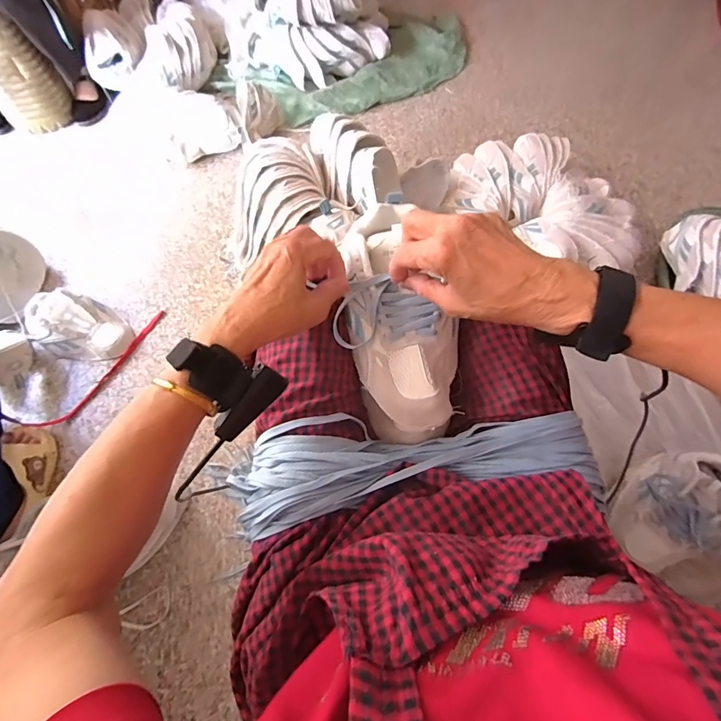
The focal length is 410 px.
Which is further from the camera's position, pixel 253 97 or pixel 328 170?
pixel 253 97

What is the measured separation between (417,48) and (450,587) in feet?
5.377

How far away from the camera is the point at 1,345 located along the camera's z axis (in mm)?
863

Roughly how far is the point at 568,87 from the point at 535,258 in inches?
52.40

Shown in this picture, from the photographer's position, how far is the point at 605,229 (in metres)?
0.848

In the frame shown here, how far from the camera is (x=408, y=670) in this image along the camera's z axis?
0.200 metres

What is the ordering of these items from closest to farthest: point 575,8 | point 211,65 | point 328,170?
1. point 328,170
2. point 211,65
3. point 575,8

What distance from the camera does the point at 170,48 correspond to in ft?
3.943

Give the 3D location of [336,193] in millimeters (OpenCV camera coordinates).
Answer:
(-48, -335, 827)

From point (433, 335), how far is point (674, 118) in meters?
1.306

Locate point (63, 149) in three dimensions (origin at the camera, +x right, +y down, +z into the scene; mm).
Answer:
(-846, -601, 1173)

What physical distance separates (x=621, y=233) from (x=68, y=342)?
3.959ft

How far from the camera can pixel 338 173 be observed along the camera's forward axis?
0.817m

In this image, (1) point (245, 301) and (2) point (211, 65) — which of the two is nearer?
(1) point (245, 301)

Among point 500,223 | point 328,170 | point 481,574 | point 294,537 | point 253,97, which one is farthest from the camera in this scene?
point 253,97

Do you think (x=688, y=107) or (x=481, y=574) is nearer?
(x=481, y=574)

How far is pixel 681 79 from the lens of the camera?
1242 millimetres

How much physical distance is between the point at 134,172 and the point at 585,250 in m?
1.148

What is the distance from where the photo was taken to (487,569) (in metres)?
0.270

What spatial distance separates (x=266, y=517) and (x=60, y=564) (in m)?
0.184

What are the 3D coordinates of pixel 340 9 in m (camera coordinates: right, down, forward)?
(-0.057, -0.981, 1.152)

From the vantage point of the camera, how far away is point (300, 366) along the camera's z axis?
41.6 cm

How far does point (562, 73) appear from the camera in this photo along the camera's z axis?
1.302 meters
